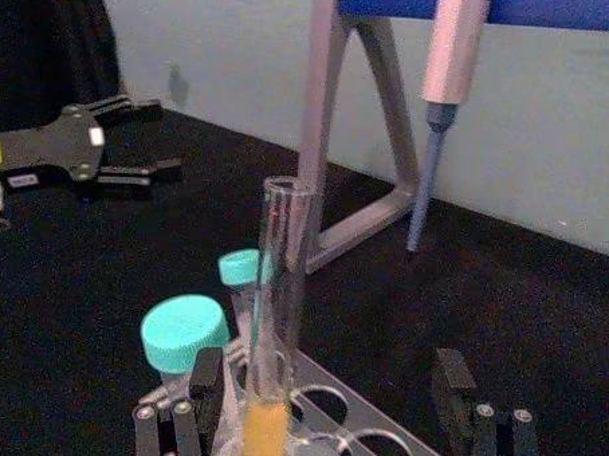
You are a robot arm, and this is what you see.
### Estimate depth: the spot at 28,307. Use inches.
17.2

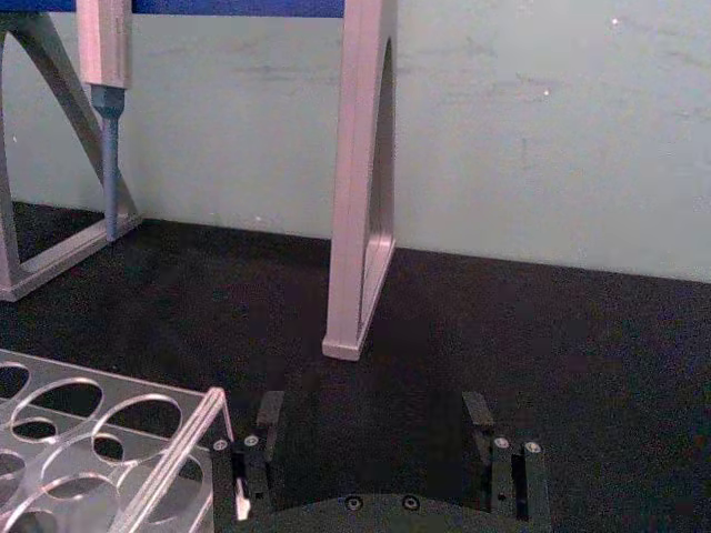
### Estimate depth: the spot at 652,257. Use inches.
15.7

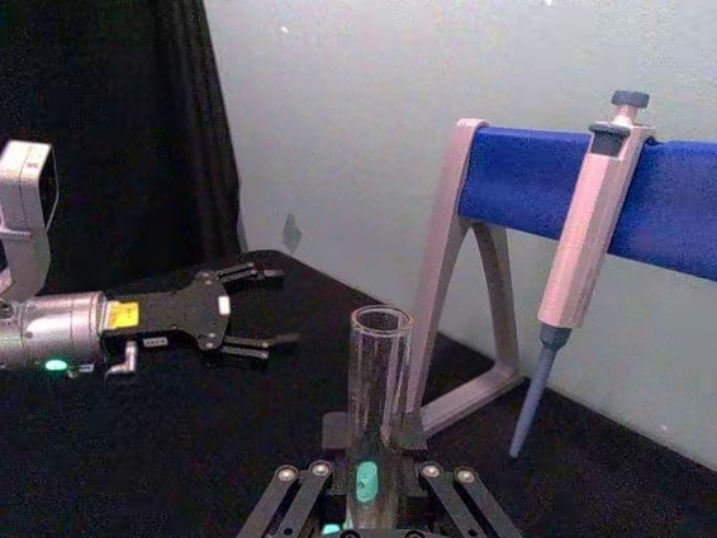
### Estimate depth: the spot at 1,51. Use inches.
30.1

